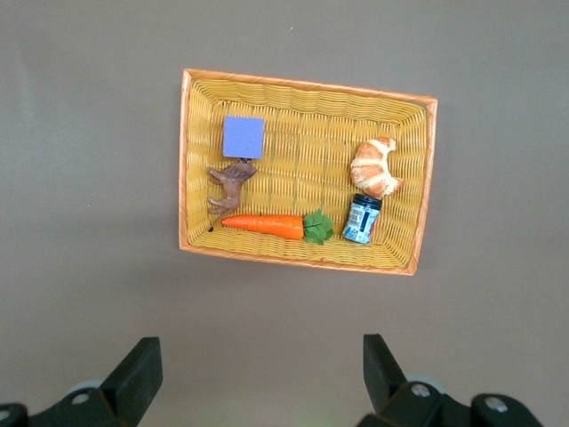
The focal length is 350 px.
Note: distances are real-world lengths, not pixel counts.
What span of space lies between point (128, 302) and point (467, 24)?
2.460 ft

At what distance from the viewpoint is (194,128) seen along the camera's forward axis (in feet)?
1.752

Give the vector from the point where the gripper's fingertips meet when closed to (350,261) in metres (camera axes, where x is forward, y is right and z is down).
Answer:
(0.407, 0.117, 0.017)

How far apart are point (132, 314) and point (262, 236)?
11.10 inches

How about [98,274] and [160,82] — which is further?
[98,274]

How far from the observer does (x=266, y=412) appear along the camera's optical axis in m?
0.651

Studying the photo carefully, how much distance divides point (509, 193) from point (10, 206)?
87.3cm

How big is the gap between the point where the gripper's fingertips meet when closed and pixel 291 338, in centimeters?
49.5

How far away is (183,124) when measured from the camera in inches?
20.11

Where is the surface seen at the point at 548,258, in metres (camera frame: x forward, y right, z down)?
(0.612, 0.471, 0.078)

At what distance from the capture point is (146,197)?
0.594 meters

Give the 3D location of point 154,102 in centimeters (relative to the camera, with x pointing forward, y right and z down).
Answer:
(57.2, -22.1, -18.7)

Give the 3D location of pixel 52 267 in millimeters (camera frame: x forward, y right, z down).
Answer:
(611, -420, 94)

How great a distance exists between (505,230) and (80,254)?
0.756 meters

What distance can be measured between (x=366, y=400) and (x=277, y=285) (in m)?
0.285

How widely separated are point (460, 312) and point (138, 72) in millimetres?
704

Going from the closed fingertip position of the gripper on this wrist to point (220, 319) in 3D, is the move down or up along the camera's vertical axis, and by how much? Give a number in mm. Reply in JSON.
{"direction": "down", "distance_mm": 131}

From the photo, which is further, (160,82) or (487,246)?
(487,246)

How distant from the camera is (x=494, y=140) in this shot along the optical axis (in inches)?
22.92

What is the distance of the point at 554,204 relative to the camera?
598 mm

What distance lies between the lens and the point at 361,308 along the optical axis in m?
0.623

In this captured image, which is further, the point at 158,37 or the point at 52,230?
the point at 52,230

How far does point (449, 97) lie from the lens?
57.2 cm

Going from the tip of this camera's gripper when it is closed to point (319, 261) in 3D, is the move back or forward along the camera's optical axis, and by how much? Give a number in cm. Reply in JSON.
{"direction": "forward", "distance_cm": 40.0}

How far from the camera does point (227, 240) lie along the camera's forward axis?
1.871 ft
